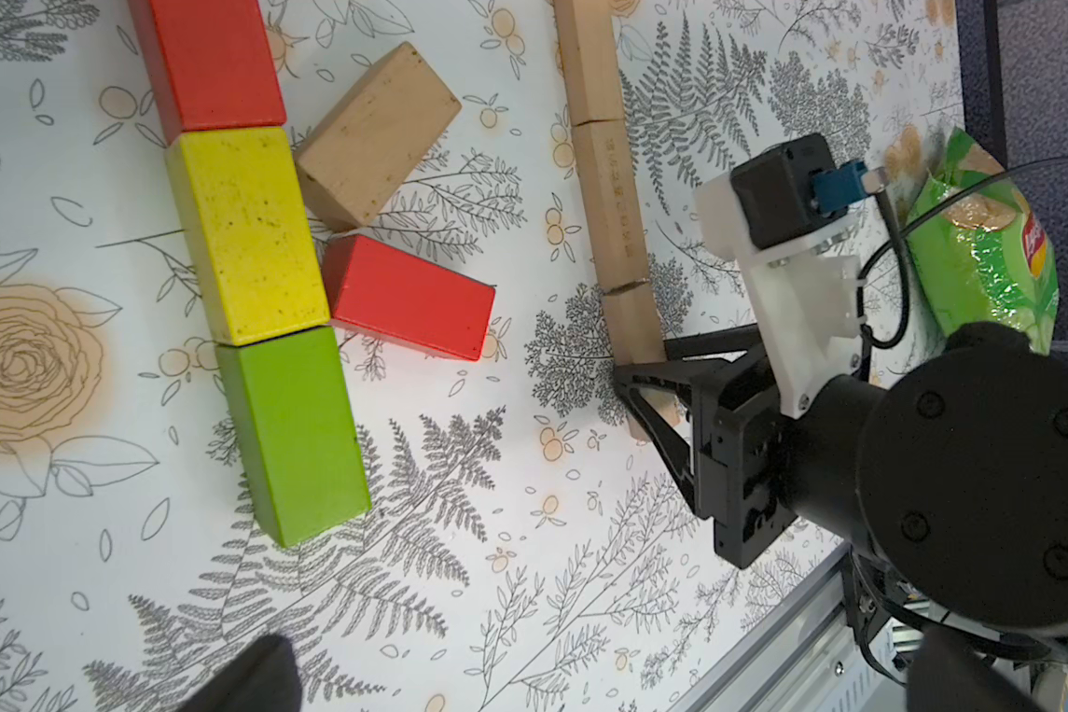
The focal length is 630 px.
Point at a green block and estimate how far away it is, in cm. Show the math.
Pixel: (283, 376)
Edge pixels: (274, 339), (317, 533)
Size in pixels = sqrt((317 - 274)**2 + (533 - 339)**2) = 199 px
Actual size ~ 5.9 cm
Depth = focal length * actual size / size in pixels = 630 * 5.9 / 199 = 18.7 cm
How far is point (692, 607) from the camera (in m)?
0.365
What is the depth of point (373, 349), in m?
0.243
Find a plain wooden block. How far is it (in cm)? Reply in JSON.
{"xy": [395, 112], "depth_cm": 21.9}
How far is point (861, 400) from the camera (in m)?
0.241
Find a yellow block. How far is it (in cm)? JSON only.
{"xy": [233, 178], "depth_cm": 18.6}
